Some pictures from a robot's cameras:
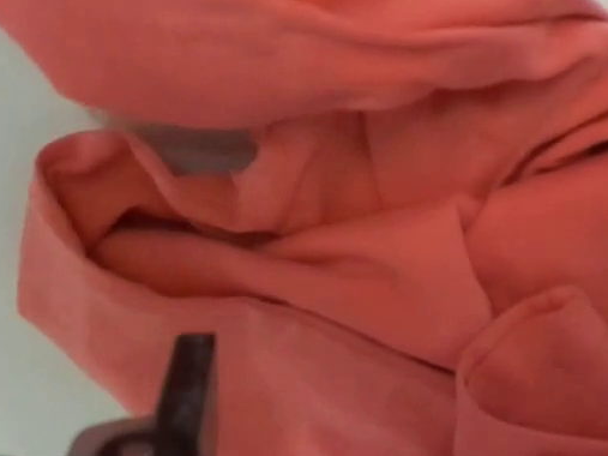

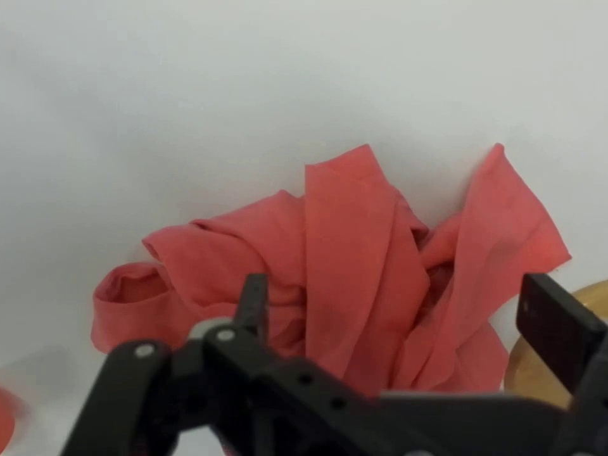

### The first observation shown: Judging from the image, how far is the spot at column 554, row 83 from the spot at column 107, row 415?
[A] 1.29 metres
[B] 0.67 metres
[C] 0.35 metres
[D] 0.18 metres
D

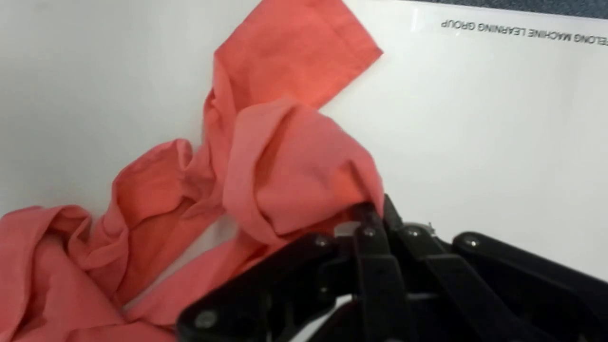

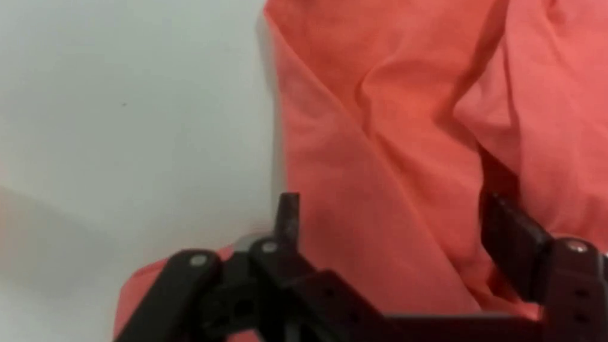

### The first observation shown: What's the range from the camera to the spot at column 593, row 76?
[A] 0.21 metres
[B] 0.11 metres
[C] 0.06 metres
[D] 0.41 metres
A

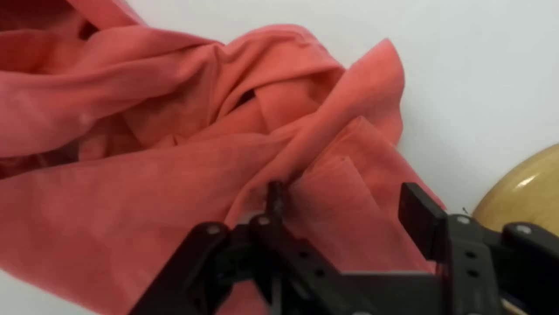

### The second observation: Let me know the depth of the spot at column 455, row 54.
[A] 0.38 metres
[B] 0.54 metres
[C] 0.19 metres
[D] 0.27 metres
D

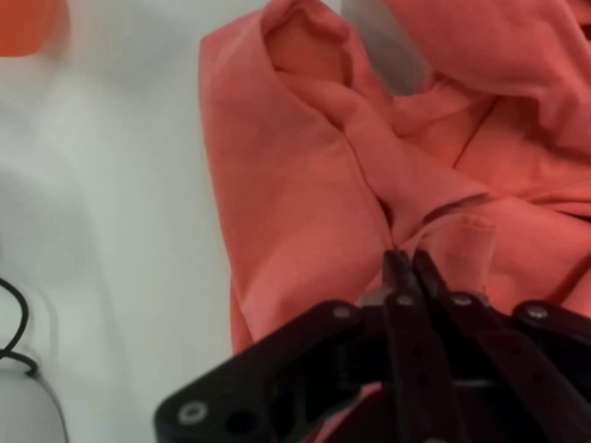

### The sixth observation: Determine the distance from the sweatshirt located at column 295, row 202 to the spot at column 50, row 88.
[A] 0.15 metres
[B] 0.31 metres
A

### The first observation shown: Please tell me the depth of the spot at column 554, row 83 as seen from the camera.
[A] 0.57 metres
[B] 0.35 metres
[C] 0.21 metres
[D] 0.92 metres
C

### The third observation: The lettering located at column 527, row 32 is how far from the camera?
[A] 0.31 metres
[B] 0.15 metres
A

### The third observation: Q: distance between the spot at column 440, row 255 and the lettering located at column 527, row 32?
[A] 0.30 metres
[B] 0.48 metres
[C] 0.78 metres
A

